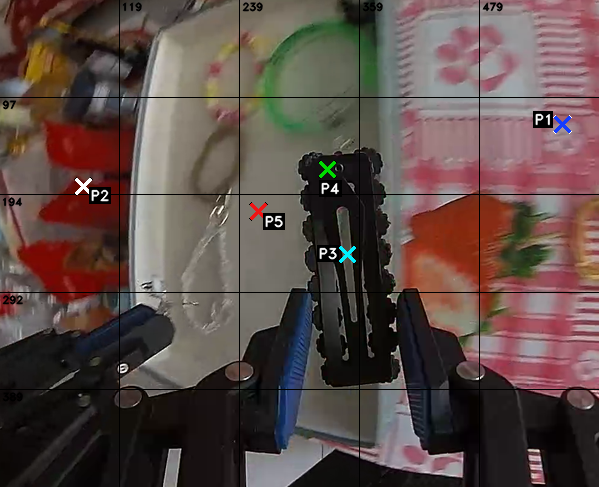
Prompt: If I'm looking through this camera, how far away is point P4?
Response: 119 mm

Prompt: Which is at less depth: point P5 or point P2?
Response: Point P5

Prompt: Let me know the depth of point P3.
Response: 123 mm

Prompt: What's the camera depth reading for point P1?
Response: 152 mm

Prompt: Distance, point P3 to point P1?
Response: 139 mm

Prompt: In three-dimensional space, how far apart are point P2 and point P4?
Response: 461 mm

